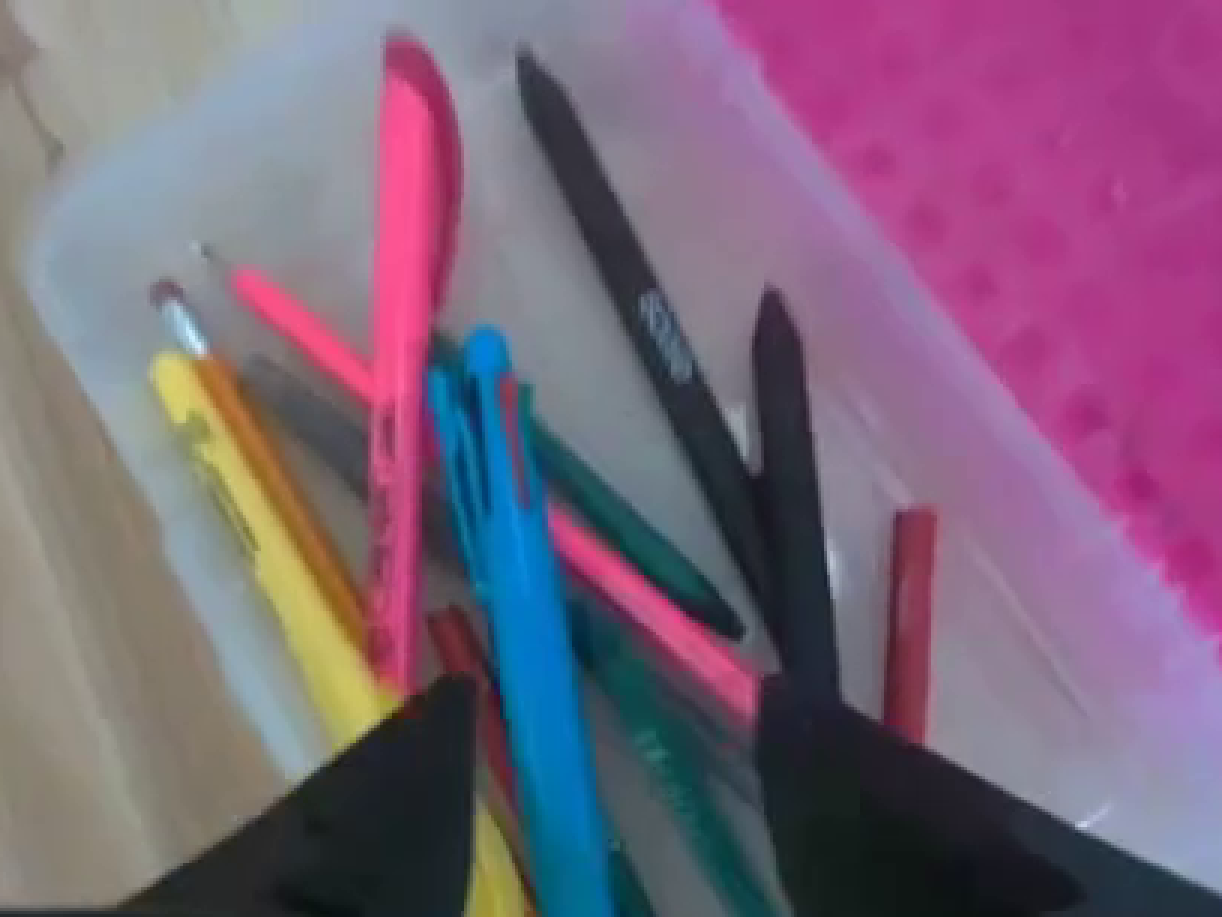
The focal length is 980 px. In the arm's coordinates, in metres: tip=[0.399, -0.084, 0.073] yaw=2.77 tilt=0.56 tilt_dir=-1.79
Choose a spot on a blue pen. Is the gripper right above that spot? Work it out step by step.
Blue pen: at (525, 645)
Going straight down, the gripper lands at: (621, 721)
Offset right in the image ≈ -0.017 m
Offset up in the image ≈ 0.014 m
Image right, in the arm's axes = (cos(yaw), sin(yaw)) = (cos(2.77), sin(2.77)) = (-0.932, 0.363)
Image up, in the arm's axes = (-sin(yaw), cos(yaw)) = (-0.363, -0.932)
Move = offset right · image right + offset up · image up = -0.017 · (-0.932, 0.363) + 0.014 · (-0.363, -0.932) = (0.011, -0.019) m
Target = tip + move = (0.399, -0.084) + (0.011, -0.019) = (0.410, -0.103) m
Length of the move = √(0.011² + (-0.019)²) = 0.022 m
Lined up (within 0.02 m)? 0.022 ≥ 0.02, so no
